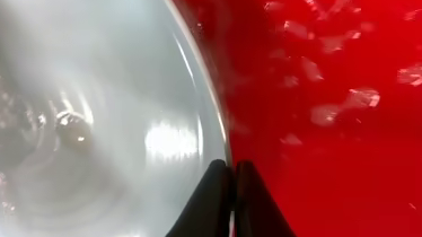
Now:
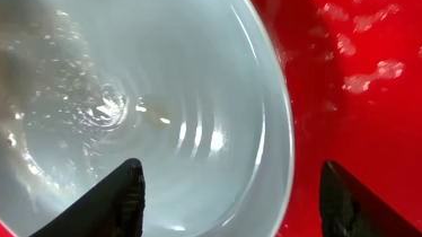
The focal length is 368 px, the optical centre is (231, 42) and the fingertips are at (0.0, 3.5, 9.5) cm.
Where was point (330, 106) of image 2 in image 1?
[293, 139]
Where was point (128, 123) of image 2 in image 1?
[46, 147]
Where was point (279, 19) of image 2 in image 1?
[229, 39]
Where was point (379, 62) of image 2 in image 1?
[350, 90]
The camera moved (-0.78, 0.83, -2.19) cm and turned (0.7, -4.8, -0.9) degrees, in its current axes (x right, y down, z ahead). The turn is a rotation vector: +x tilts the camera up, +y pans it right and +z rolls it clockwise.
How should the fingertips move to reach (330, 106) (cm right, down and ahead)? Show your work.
Match in image 1: (293, 139)
Lens distortion: small
Corrected for the turn = (293, 139) rotated by (-0.7, 4.8, 0.9) degrees = (324, 147)
Parallax in y = 147 − 106 = 41 px
Pixels from centre = 147 − 42 = 105 px
Depth = (focal length × move down − pixels from centre × move ahead) / parallax = (368 × 0.83 − 105 × (-2.19)) / 41 = (305.44 − (-229.95)) / 41 = 535.39 / 41 = 13.1 cm
Right of the camera = (x − centre x) × depth / focal length = (330 − 231) × 13.1 / 368 = 3.5 cm
Down from the camera = (y − centre y) × depth / focal length = (106 − 42) × 13.1 / 368 = 2.3 cm
From the fingertips = (right, down, depth) − fingertips = (3.5, 2.3, 13.1) − (0.0, 3.5, 9.5) = (3.5, -1.2, 3.6) cm
Between the fingers? no
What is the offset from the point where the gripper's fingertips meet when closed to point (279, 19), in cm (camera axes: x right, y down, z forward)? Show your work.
Match in image 1: (229, 39)
Lens distortion: small
Corrected for the turn = (229, 39) rotated by (-0.7, 4.8, 0.9) degrees = (260, 44)
Parallax in y = 44 − 19 = 25 px
Pixels from centre = 44 − 42 = 2 px
Depth = (focal length × move down − pixels from centre × move ahead) / parallax = (368 × 0.83 − 2 × (-2.19)) / 25 = (305.44 − (-4.38)) / 25 = 309.82 / 25 = 12.4 cm
Right of the camera = (x − centre x) × depth / focal length = (279 − 231) × 12.4 / 368 = 1.6 cm
Down from the camera = (y − centre y) × depth / focal length = (19 − 42) × 12.4 / 368 = -0.8 cm
From the fingertips = (right, down, depth) − fingertips = (1.6, -0.8, 12.4) − (0.0, 3.5, 9.5) = (1.6, -4.3, 2.9) cm
Between the fingers? no
